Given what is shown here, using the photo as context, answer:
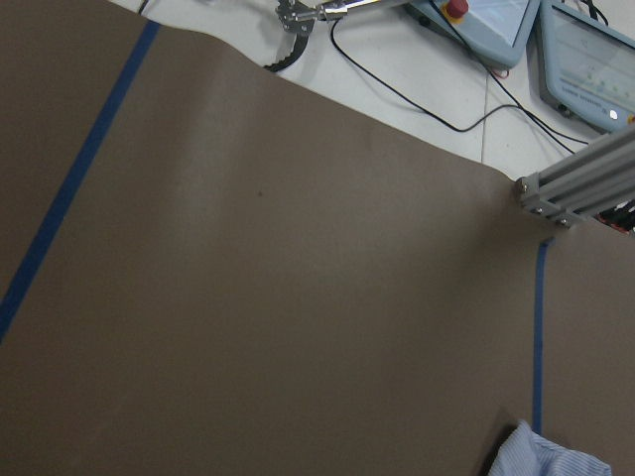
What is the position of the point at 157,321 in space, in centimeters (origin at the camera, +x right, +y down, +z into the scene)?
(-9.1, 4.6, 26.1)

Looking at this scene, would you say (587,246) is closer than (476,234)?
No

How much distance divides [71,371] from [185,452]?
3.04 inches

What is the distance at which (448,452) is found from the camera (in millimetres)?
336

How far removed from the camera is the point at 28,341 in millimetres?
229

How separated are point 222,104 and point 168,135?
0.136 ft

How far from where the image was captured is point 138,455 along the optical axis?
0.248 metres

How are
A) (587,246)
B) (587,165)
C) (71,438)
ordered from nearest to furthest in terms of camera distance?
(71,438)
(587,165)
(587,246)

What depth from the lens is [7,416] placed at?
0.221 meters

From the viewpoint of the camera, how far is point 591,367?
41.9 centimetres

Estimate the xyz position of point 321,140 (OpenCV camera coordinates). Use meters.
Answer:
(0.003, -0.070, 0.322)

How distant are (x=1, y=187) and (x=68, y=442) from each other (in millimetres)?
133

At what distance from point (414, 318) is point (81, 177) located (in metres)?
0.236

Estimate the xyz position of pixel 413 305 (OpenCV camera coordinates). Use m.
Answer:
(0.070, 0.048, 0.340)

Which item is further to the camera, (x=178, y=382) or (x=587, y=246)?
(x=587, y=246)

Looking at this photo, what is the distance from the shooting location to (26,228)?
233 millimetres

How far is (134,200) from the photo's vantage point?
26.1 cm

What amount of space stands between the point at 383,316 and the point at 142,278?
0.537 feet

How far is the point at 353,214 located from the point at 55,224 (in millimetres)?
184

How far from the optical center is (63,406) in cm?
23.4

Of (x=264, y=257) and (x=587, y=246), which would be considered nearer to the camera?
(x=264, y=257)

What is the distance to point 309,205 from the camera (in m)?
0.311

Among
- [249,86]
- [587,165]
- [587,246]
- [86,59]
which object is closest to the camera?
[86,59]
